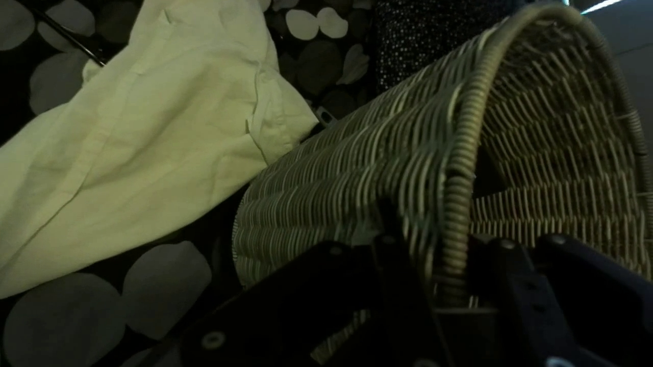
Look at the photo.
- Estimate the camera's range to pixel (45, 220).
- 13.5 in or so.
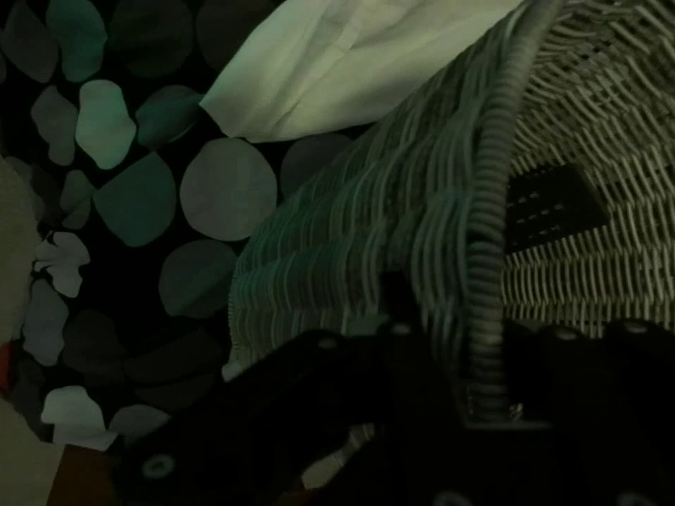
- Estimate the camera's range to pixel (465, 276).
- 4.8 in or so.
